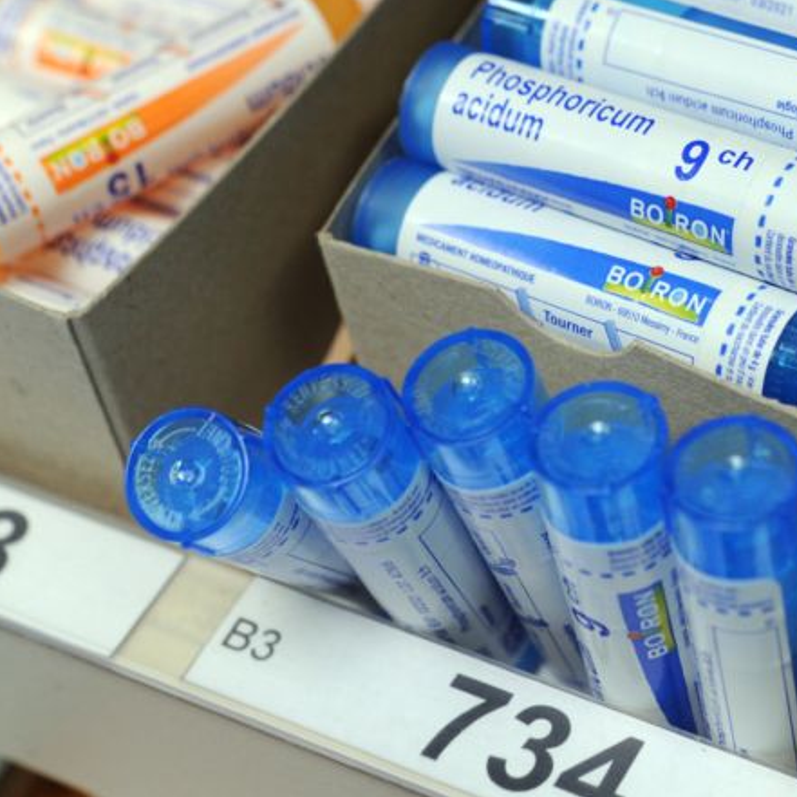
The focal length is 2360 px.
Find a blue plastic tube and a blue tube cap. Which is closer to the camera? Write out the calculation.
Blue plastic tube: pixel (758, 82), depth ≈ 32.5 cm
Blue tube cap: pixel (602, 461), depth ≈ 28.0 cm
Depths: 28.0 < 32.5
Closer to the camera: blue tube cap
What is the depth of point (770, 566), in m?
0.276
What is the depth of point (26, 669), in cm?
33.7
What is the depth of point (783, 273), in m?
0.313
